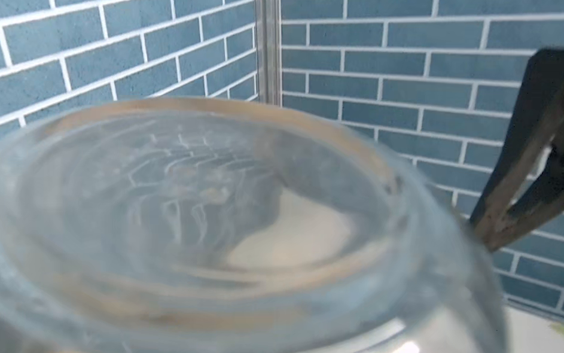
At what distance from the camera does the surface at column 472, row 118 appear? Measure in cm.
Roughly 68.6 centimeters
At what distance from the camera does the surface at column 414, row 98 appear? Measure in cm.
Roughly 70.9 centimeters
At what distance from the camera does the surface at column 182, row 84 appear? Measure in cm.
Roughly 58.1 centimeters
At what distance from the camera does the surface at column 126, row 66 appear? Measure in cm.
Roughly 47.8 centimeters
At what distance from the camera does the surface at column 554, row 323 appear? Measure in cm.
Roughly 70.2 centimeters
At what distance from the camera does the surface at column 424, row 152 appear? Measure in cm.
Roughly 73.8 centimeters
